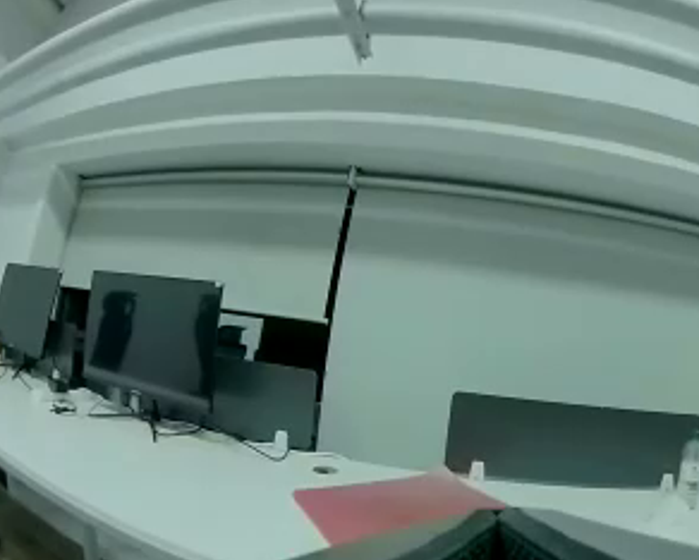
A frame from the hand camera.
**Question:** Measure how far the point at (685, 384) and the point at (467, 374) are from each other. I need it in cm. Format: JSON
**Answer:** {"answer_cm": 86.3}

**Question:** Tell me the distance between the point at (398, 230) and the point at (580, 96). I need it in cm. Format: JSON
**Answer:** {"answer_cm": 82.5}

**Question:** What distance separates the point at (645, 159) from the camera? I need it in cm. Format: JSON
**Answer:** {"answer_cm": 98.6}

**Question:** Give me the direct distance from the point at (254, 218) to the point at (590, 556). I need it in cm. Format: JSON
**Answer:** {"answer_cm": 172.5}

